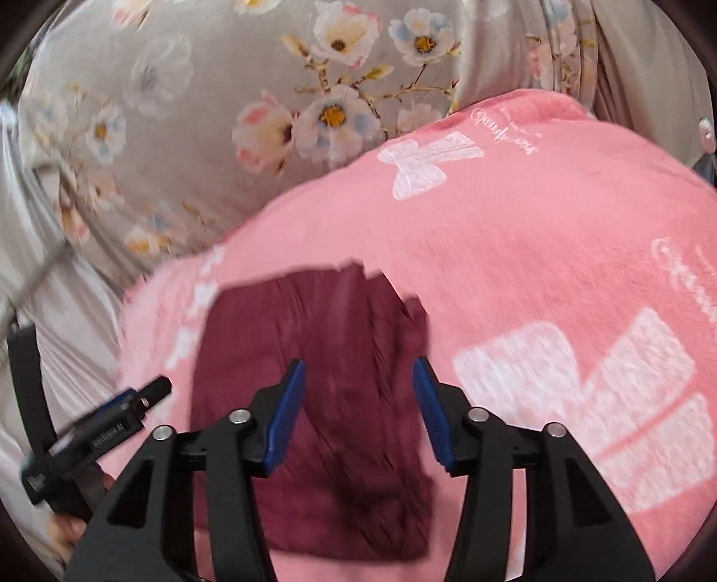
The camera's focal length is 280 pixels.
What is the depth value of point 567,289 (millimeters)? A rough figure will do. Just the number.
215
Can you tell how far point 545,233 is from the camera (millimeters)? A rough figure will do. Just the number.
273
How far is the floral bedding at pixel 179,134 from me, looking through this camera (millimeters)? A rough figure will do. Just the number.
489
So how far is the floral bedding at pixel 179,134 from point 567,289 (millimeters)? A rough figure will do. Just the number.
795
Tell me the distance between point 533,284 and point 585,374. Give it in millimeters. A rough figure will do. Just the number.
110
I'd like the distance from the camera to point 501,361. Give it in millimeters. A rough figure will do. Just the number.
211
